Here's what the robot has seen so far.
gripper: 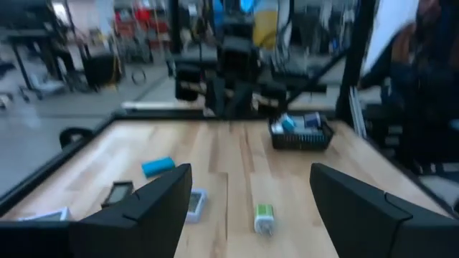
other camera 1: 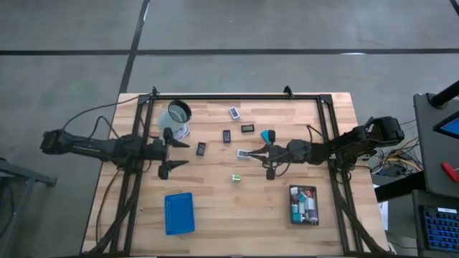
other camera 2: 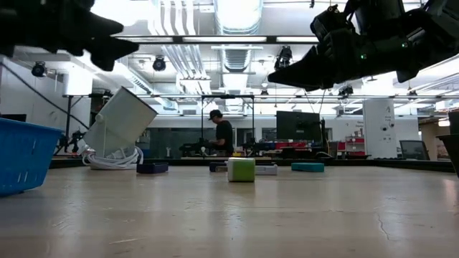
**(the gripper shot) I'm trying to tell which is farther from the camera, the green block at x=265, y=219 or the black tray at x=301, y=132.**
The black tray, by depth.

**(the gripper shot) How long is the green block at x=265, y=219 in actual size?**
It measures roughly 1.7 in.

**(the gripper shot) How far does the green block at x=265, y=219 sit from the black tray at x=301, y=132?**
Approximately 10.7 in.

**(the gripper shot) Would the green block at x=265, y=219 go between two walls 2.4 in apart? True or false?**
true

